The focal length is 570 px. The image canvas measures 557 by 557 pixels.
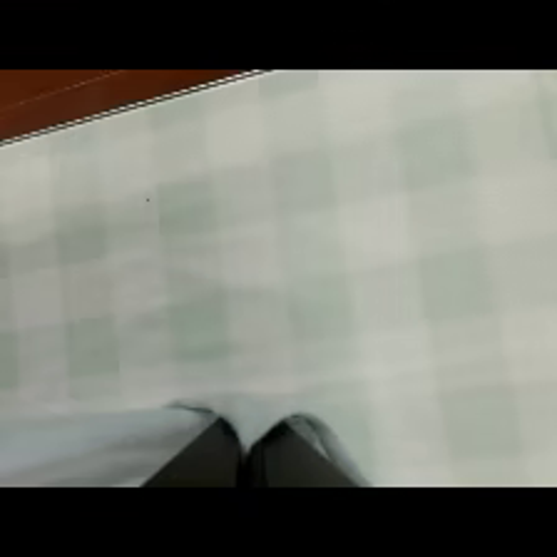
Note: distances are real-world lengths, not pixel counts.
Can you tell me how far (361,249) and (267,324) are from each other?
74mm

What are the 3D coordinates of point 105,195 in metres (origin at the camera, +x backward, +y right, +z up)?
(-0.398, -0.095, 0.081)

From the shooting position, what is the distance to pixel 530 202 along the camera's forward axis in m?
0.322

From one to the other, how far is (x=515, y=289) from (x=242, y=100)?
211mm

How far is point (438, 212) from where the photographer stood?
0.336 metres

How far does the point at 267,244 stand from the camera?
14.26 inches

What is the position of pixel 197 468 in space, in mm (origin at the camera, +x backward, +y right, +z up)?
(-142, -11, -39)

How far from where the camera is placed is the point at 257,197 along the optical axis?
369mm

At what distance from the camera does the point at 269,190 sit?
36.9 cm

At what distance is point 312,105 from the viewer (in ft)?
1.214

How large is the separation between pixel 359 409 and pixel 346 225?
11.3 centimetres

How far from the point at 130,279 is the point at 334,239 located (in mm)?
138

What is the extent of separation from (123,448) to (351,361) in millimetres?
159

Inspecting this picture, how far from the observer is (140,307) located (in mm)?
381

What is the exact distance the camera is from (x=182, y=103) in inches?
15.37

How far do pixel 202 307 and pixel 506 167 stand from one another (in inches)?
7.80

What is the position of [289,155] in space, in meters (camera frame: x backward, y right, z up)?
(-0.372, 0.032, 0.101)

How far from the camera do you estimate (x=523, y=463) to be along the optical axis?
1.002 feet
